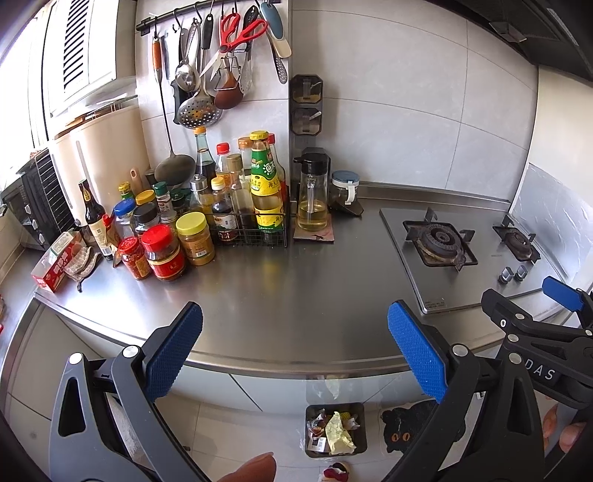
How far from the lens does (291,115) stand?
0.537 meters

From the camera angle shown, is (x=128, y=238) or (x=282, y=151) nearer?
(x=128, y=238)

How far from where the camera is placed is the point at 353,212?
0.654m

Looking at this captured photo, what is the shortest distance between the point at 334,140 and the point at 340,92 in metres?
0.156

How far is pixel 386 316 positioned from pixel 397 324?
12.94 inches

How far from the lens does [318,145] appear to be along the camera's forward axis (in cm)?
67.1

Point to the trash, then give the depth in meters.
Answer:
(335, 430), 0.513 meters

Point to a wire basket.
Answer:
(252, 232)

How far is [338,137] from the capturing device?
654 mm

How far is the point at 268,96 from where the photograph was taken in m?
0.474

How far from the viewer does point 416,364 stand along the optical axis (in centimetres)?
7.7

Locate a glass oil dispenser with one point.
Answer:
(313, 197)

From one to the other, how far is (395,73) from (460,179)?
0.477 metres

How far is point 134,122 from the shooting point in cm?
46.6

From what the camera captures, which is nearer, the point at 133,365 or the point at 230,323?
the point at 133,365

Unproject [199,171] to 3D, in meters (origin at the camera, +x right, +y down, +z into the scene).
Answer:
(-0.241, -0.165, 0.510)

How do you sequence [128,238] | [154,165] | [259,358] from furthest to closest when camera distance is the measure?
[154,165]
[128,238]
[259,358]

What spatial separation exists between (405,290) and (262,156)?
405mm

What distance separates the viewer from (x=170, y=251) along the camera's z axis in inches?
16.54

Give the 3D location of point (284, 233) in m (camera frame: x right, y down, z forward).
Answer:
(-0.029, -0.013, 0.529)
